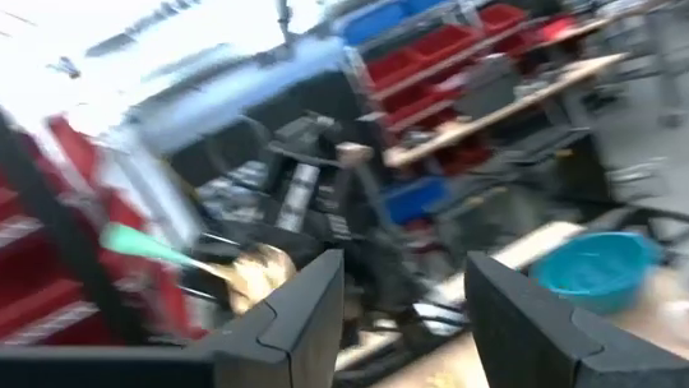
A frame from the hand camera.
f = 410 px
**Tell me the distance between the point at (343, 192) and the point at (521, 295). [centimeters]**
I'd say 23.1cm.

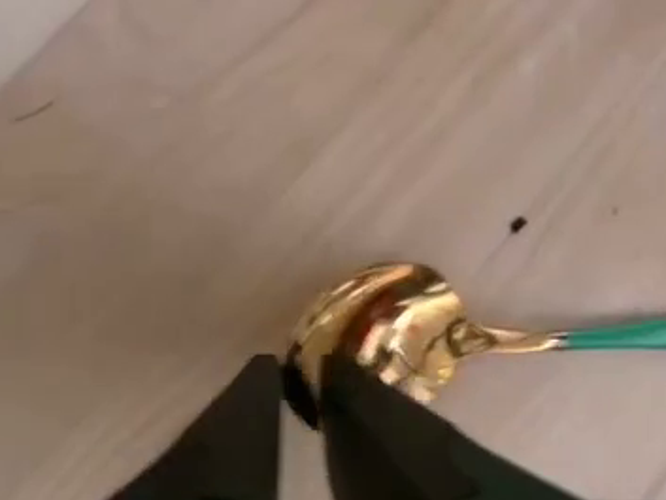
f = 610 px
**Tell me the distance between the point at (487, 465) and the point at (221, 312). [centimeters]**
I'd say 5.5cm.

